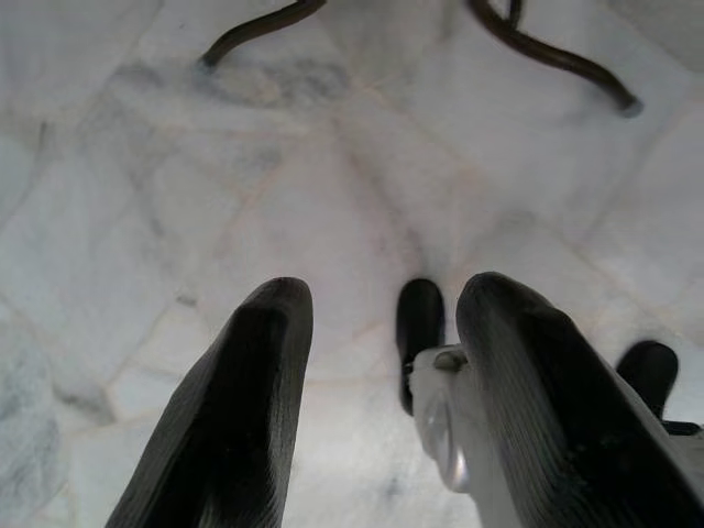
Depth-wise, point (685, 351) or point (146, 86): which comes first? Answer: point (685, 351)
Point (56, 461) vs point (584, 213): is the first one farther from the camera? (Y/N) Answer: Y
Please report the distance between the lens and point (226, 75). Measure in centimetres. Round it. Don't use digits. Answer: seventy-one centimetres
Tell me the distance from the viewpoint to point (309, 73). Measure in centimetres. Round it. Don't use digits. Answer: sixty-eight centimetres
